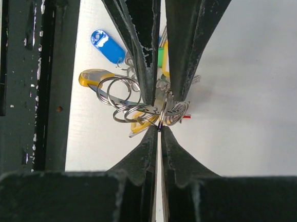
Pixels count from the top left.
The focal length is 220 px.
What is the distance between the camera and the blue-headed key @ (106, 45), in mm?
274 millimetres
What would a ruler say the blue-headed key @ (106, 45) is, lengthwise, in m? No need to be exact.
0.05 metres
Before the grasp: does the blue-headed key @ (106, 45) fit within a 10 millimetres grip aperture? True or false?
false
